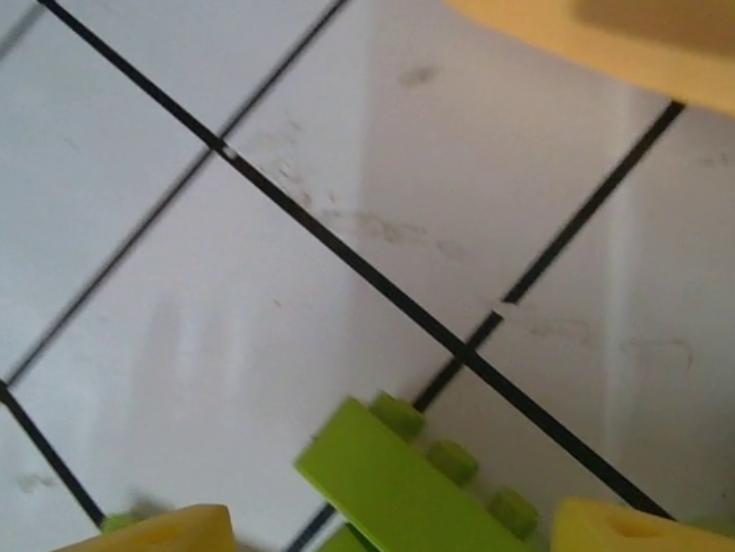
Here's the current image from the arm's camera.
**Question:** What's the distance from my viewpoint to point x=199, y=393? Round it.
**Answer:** Approximately 17cm

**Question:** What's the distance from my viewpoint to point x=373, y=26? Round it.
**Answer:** Approximately 19cm

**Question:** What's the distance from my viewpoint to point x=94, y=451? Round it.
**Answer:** Approximately 18cm

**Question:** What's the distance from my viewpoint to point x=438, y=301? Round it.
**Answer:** Approximately 16cm

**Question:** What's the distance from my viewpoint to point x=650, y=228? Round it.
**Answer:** Approximately 15cm

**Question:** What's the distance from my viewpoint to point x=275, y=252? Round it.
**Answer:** Approximately 18cm

